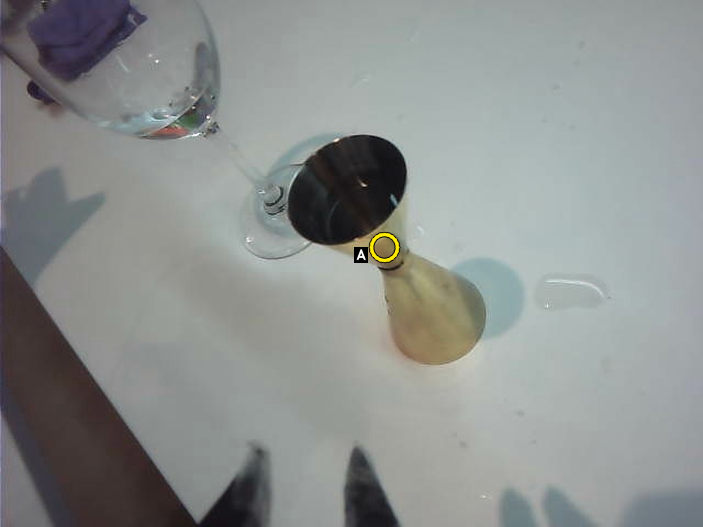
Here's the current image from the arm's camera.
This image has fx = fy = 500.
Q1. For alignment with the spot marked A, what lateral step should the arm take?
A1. right 0.6 inches

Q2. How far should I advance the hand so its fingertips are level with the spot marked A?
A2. 3.4 inches

